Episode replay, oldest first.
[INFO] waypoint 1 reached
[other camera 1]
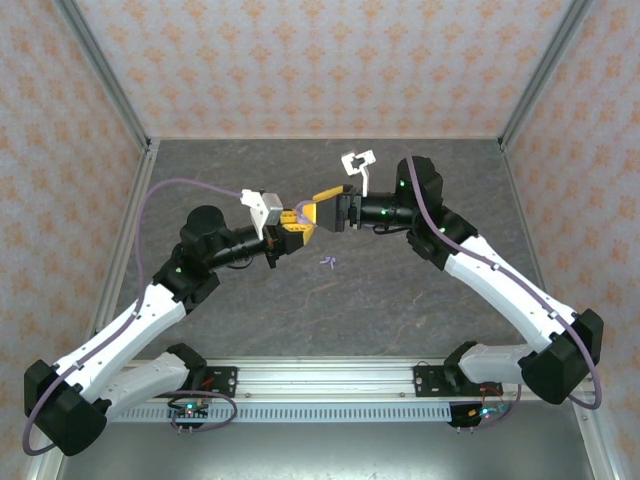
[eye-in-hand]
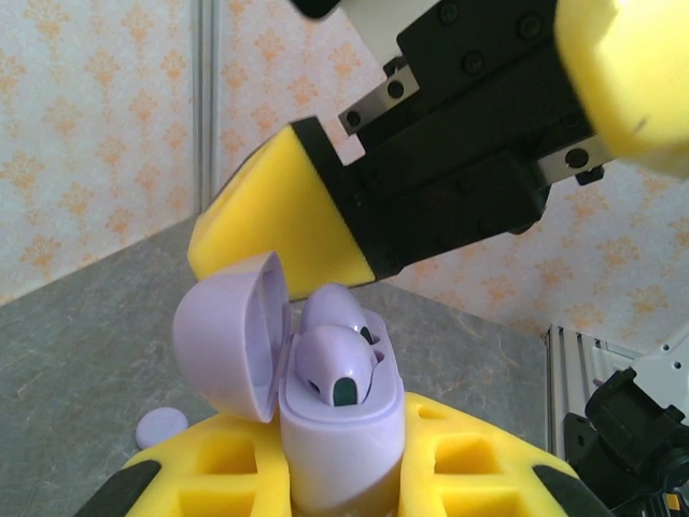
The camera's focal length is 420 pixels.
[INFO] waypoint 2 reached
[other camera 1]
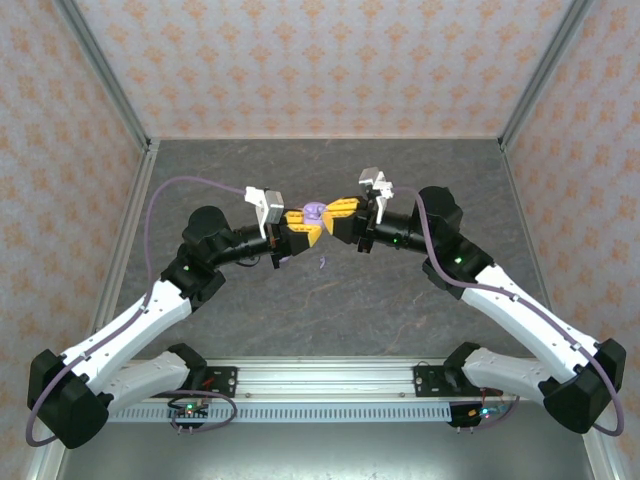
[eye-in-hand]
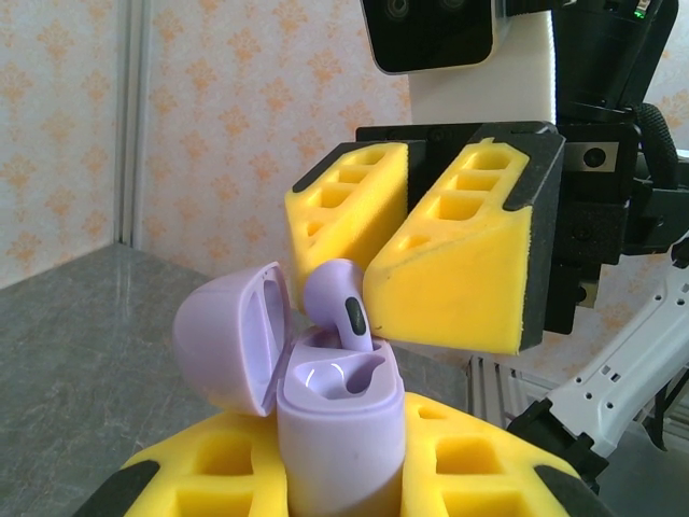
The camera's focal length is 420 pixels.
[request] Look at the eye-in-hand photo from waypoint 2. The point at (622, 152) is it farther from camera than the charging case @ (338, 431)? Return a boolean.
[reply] True
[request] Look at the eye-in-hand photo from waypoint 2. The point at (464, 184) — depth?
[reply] 10.6 cm.
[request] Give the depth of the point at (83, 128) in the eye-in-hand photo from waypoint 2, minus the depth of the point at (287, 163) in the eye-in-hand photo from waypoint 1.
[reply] 57.5 cm.
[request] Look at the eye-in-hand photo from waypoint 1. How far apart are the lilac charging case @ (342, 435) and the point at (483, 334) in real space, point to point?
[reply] 66.7 cm.
